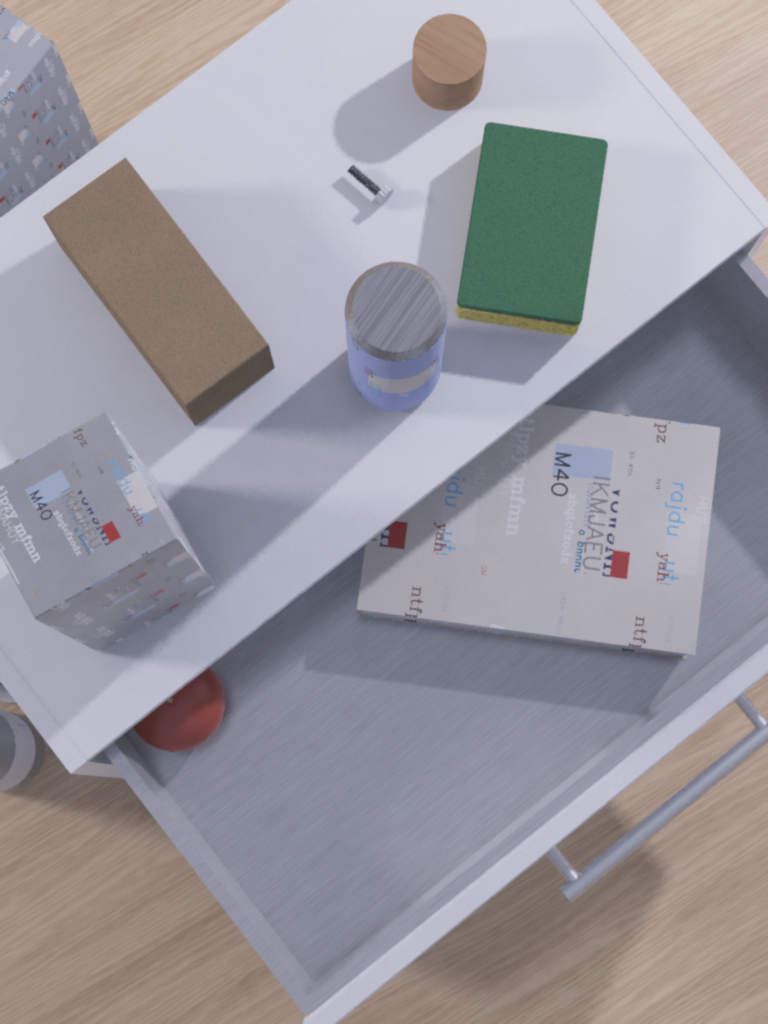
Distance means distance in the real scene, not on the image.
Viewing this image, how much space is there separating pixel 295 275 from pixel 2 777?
43.8 centimetres

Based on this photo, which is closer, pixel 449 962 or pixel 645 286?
pixel 645 286

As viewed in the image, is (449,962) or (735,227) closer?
(735,227)

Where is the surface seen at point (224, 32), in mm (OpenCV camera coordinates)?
(-128, -385, 1531)

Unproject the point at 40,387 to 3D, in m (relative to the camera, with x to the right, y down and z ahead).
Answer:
(-0.199, -0.072, 1.108)

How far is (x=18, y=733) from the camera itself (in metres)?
1.35

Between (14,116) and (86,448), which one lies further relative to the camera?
(14,116)

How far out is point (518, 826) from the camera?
1110 mm

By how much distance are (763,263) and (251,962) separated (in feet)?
2.19

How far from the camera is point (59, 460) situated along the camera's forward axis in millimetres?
895

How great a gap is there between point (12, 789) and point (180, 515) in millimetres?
415

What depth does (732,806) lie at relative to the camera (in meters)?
1.44

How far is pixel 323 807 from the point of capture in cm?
118.8

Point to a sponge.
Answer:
(531,229)

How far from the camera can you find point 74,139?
1.38 m

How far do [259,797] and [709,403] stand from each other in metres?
0.38

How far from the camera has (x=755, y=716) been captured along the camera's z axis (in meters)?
1.14

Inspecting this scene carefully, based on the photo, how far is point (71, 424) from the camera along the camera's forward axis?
1105 mm
